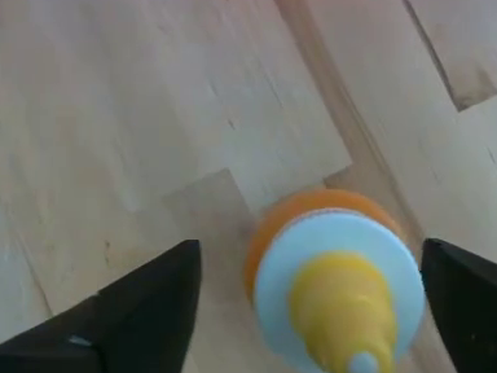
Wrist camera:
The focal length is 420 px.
1. How far do the arm's fingertips sit from the bottle?
(A) 0.016 m
(B) 0.087 m
(C) 0.050 m
(D) 0.028 m
(C) 0.050 m
